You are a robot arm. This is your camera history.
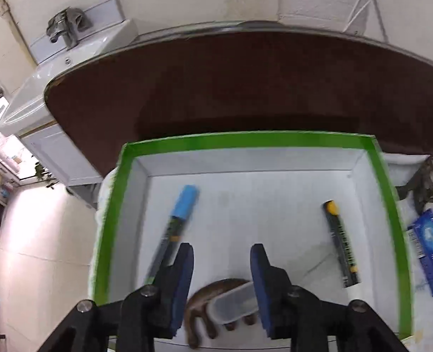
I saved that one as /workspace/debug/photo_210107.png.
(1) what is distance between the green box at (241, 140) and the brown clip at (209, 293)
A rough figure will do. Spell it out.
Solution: one hundred fifty-six millimetres
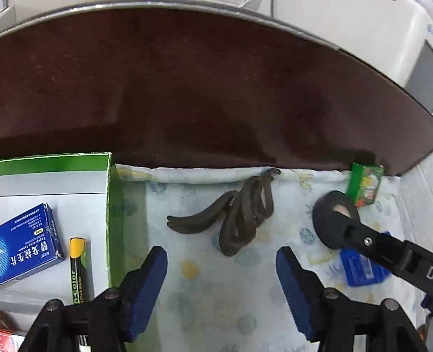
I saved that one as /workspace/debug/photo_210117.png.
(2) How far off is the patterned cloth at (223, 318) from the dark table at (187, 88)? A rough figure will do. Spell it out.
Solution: one hundred eighty-three millimetres
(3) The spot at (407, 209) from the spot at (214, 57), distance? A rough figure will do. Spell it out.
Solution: four hundred twenty-three millimetres
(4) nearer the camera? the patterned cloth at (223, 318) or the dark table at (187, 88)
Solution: the dark table
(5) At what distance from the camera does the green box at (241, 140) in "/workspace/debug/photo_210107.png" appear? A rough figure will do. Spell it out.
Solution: two hundred twenty-four millimetres
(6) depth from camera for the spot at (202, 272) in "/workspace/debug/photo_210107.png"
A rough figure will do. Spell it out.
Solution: two hundred five millimetres
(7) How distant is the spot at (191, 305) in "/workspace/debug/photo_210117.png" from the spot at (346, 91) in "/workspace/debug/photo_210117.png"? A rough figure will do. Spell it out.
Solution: two hundred fourteen millimetres
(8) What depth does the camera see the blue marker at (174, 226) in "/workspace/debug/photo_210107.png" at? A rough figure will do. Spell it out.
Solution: two hundred twenty-six millimetres
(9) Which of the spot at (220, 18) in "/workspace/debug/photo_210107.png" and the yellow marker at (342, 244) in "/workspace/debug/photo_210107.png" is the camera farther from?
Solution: the spot at (220, 18) in "/workspace/debug/photo_210107.png"
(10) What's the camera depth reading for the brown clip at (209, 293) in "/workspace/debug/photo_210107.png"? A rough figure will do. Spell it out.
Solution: one hundred seventy-eight millimetres
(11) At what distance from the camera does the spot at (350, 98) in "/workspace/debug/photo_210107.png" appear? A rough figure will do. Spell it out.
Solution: two hundred four millimetres
